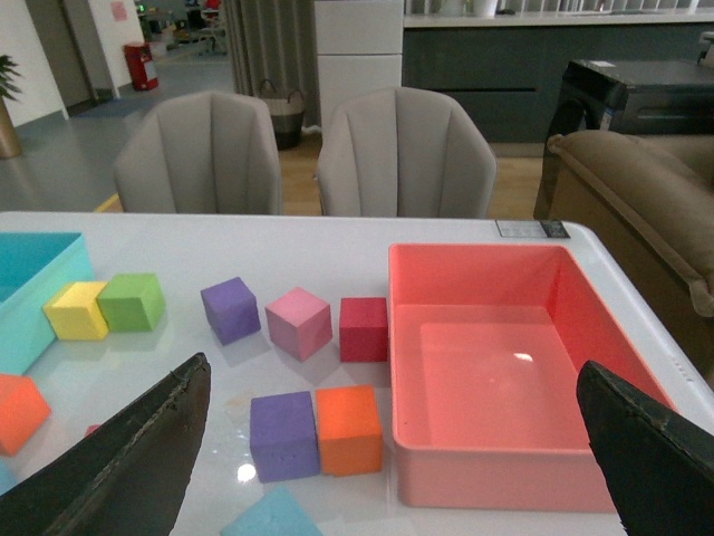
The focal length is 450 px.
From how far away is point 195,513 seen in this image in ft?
1.38

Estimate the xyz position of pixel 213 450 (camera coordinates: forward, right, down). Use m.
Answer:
(0.477, -0.155, 0.191)

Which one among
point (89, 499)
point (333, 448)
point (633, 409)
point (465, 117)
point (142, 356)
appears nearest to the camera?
point (89, 499)

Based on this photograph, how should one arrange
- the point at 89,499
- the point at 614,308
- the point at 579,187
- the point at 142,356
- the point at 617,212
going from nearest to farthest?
the point at 89,499 < the point at 142,356 < the point at 614,308 < the point at 617,212 < the point at 579,187

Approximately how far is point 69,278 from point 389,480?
538 mm

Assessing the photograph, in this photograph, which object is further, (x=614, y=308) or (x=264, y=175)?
(x=264, y=175)

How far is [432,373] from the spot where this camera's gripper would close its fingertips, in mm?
478

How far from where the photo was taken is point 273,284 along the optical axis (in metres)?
0.74

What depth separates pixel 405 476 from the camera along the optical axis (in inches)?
15.34

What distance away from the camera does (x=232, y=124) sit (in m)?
1.18

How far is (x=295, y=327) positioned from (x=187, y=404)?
0.48 metres

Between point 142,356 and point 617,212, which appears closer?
point 142,356

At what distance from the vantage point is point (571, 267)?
58.5cm

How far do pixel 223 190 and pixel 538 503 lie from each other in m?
1.11

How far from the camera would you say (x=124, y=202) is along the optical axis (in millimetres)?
1200

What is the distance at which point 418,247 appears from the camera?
0.63 m

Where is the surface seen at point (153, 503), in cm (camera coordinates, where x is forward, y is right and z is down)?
(7.7, -3.6, 4.0)

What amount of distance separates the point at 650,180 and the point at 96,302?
4.292ft

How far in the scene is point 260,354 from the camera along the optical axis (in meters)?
0.60

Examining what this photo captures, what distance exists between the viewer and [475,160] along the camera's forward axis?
44.50 inches

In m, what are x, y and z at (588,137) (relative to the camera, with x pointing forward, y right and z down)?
(1.529, 0.801, -0.470)

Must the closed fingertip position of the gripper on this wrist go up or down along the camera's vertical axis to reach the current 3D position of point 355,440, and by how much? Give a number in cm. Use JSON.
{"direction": "down", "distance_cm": 13.6}

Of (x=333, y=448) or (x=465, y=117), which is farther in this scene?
(x=465, y=117)

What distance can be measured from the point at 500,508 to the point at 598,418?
14.92 inches

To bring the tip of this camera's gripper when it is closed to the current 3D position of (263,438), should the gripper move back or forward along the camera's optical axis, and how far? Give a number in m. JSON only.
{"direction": "forward", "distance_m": 0.315}

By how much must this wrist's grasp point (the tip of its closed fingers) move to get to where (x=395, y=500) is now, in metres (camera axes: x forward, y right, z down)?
(0.326, 0.029, 0.197)

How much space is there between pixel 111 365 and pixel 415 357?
0.40 meters
